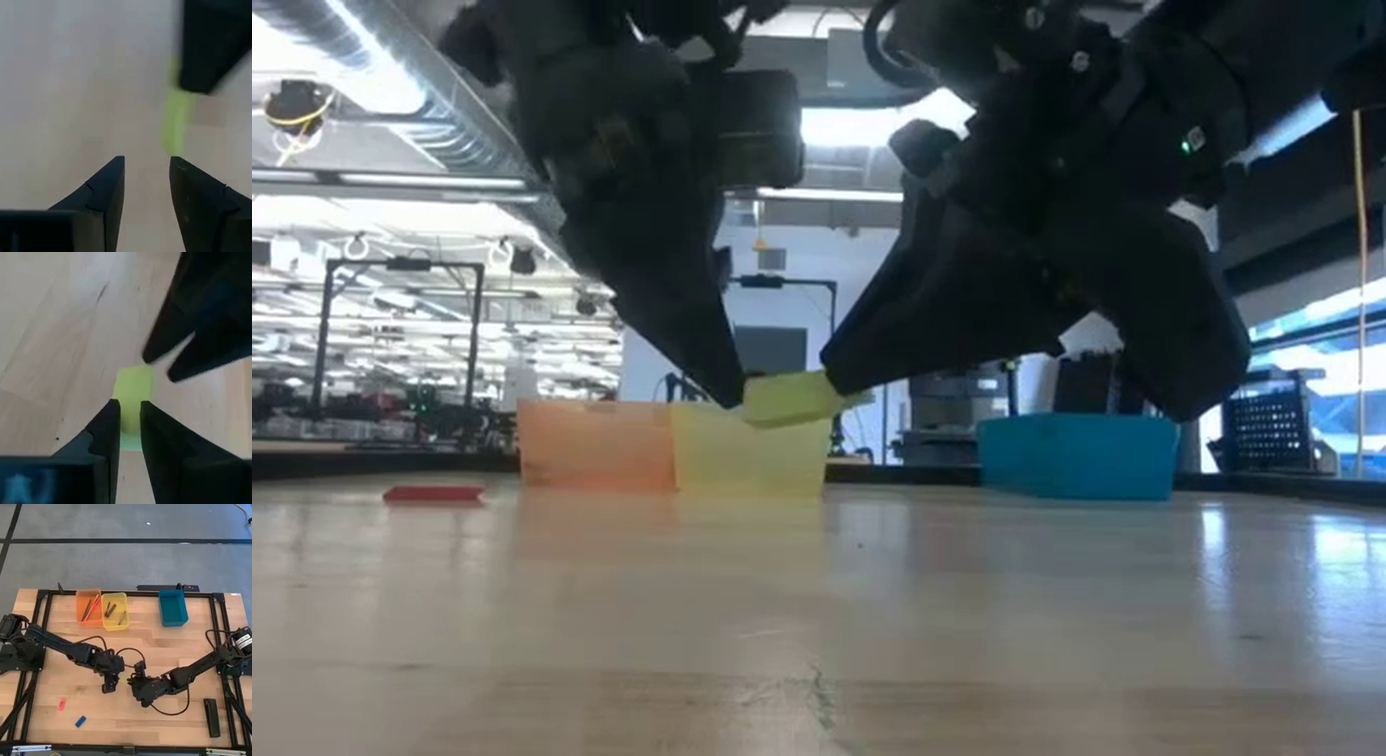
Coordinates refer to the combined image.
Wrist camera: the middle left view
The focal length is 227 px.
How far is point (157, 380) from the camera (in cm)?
22.1
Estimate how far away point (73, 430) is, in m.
0.155
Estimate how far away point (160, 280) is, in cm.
28.5
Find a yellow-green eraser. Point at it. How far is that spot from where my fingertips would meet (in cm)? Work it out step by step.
Where the fingertips would meet: pixel (127, 416), depth ~ 10.9 cm
Yellow-green eraser: pixel (131, 416), depth ~ 10.6 cm
Ahead = object depth - fingertip depth = 10.6 - 10.9 = -0.3 cm
Right of the fingertips ~ 0.2 cm
Down from the fingertips ~ 0.0 cm
Straight-line distance = sqrt(ahead**2 + right**2 + down**2) = sqrt((-0.3)**2 + 0.2**2 + 0.0**2) = 0.4 cm
